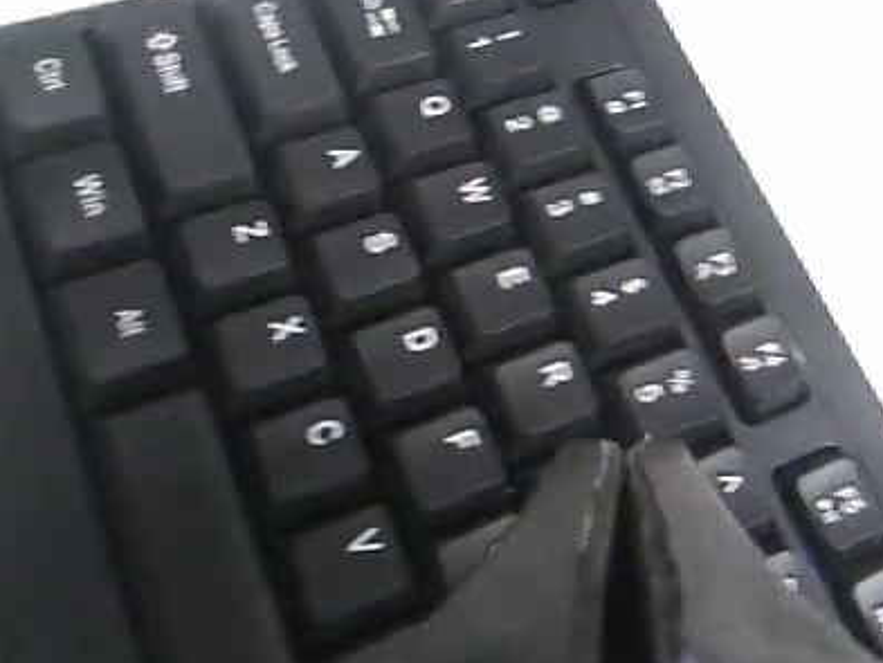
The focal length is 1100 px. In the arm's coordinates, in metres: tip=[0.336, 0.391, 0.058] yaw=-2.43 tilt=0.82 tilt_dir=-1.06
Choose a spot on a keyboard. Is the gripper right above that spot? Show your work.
Keyboard: at (286, 255)
Where the gripper would land: (510, 652)
Offset right in the picture ≈ -0.043 m
Offset up in the picture ≈ 0.060 m
Picture right, in the arm's axes = (cos(yaw), sin(yaw)) = (cos(-2.43), sin(-2.43)) = (-0.757, -0.653)
Picture up, in the arm's axes = (-sin(yaw), cos(yaw)) = (0.653, -0.757)
Move = offset right * picture right + offset up * picture up = -0.043 * (-0.757, -0.653) + 0.060 * (0.653, -0.757) = (0.072, -0.017) m
New position = tip + move = (0.336, 0.391) + (0.072, -0.017) = (0.408, 0.374) m
Length of the move = sqrt(0.072^2 + (-0.017)^2) = 0.074 m
Lined up (within 0.02 m)? 0.074 >= 0.02, so no
